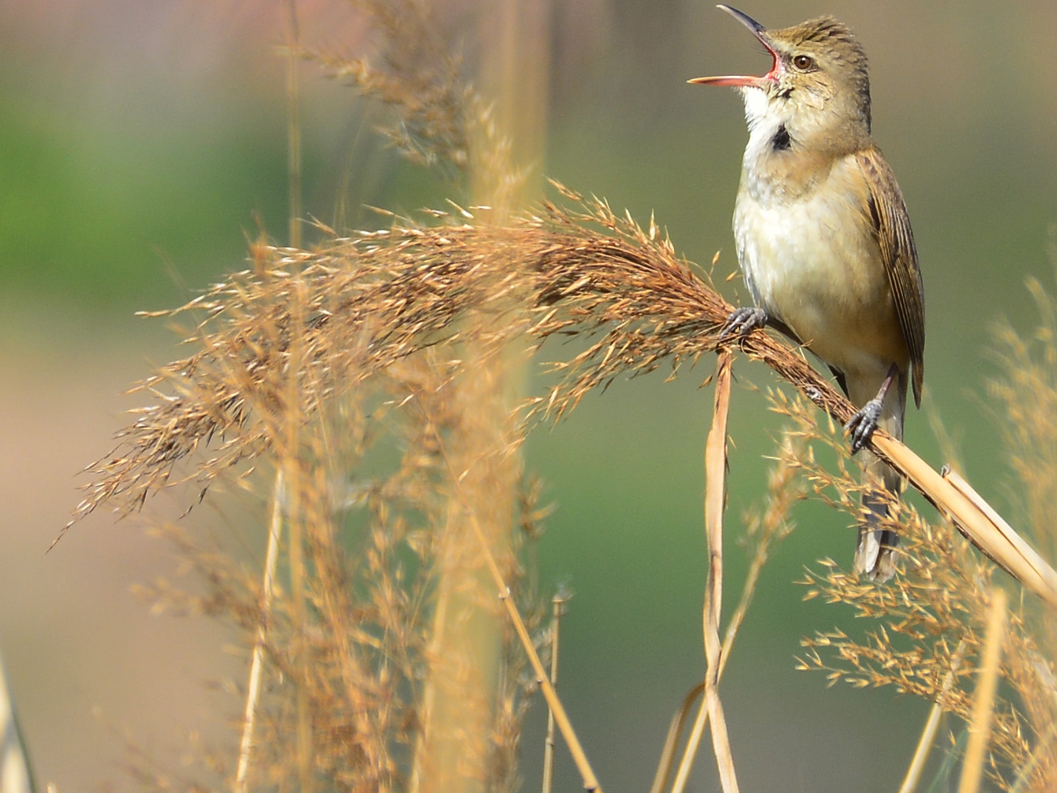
* **estimated depth of the singing bird at <831, 243>:** 522 mm
* **more distant of the surface at <709, 323> / the surface at <839, 263>:** The surface at <839, 263>
* **depth of the surface at <783, 118>:** 540 mm
* **the singing bird at <831, 243> / the surface at <839, 263> distance:** 6 mm
* **direct distance the surface at <709, 323>–the surface at <827, 74>:** 182 mm
* **distance camera to the surface at <827, 74>:** 541 mm
